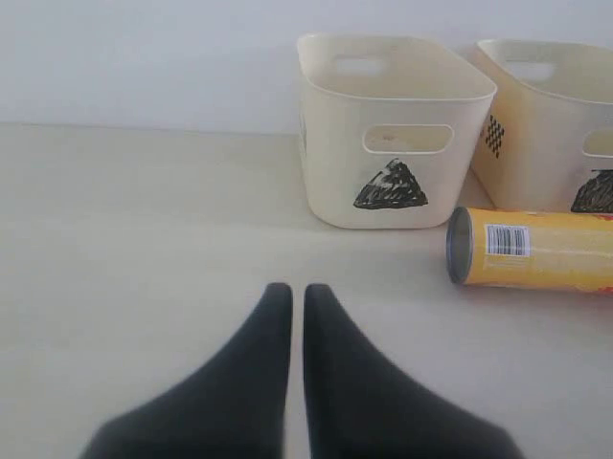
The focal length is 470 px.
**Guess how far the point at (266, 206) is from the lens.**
20.7 inches.

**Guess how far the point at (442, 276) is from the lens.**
17.0 inches.

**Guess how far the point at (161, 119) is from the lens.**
27.2 inches.

